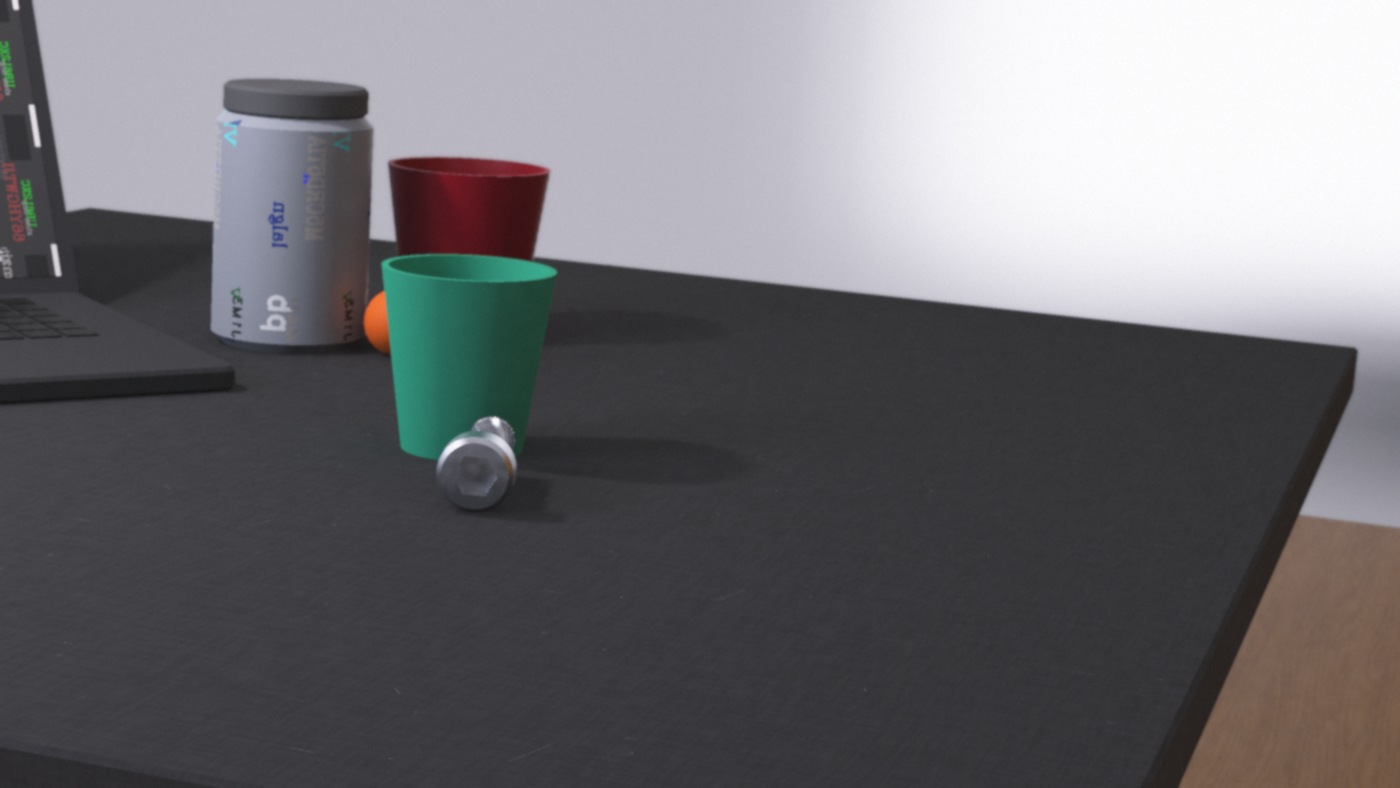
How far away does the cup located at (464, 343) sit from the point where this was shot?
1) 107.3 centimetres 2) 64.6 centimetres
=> 1) 107.3 centimetres
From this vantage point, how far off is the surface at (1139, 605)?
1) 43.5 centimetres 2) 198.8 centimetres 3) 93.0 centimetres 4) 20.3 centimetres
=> 3) 93.0 centimetres
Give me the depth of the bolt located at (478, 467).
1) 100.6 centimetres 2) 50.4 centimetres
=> 1) 100.6 centimetres
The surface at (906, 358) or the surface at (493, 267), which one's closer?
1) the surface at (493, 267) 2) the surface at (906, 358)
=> 1) the surface at (493, 267)
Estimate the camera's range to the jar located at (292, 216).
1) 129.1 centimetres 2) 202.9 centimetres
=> 1) 129.1 centimetres
